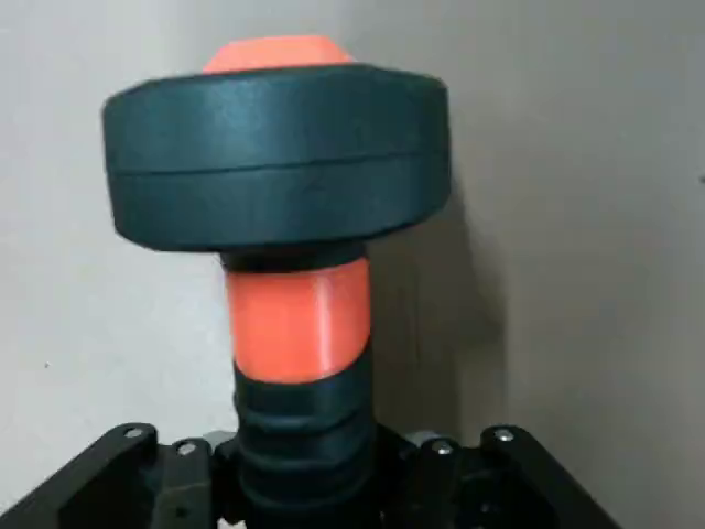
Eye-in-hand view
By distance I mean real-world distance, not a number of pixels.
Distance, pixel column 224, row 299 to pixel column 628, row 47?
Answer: 0.188 metres
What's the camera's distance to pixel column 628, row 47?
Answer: 0.154 metres
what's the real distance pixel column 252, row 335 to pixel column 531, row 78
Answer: 0.140 metres
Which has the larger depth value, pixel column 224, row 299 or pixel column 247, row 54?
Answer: pixel column 224, row 299
